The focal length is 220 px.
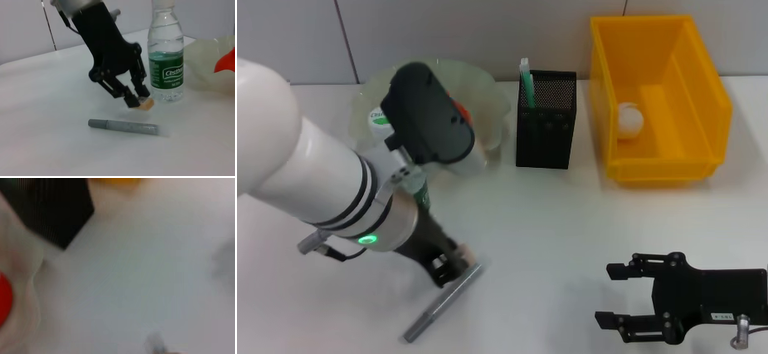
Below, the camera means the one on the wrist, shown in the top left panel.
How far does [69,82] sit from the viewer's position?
55.5 cm

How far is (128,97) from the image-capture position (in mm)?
316

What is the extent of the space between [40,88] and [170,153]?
0.37 meters

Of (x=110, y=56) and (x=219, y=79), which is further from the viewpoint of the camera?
(x=219, y=79)

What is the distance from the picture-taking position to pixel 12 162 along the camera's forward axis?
0.33m

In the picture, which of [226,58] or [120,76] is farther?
[120,76]

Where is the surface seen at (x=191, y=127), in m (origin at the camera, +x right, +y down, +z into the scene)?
(0.109, 0.060, 0.340)

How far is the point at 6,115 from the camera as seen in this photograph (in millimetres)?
449

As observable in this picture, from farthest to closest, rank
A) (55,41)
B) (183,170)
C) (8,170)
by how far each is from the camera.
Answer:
(55,41) > (8,170) > (183,170)

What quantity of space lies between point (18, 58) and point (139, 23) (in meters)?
0.48

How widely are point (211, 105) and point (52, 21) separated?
62.7 centimetres

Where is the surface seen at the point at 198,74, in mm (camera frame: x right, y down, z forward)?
(146, -26, 416)

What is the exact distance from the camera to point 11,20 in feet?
2.42

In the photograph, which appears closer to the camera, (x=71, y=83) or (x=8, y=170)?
(x=8, y=170)

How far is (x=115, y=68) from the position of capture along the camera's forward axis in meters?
0.29

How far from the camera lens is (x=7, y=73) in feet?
2.22

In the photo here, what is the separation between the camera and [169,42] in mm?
357

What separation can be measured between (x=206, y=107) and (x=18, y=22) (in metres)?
0.66

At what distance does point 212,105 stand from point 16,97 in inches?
16.50

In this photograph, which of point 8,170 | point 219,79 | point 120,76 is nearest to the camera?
point 8,170

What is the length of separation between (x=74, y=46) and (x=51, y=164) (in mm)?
609

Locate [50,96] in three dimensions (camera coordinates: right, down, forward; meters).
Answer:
(-0.157, 0.016, 0.502)

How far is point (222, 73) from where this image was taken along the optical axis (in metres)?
0.36
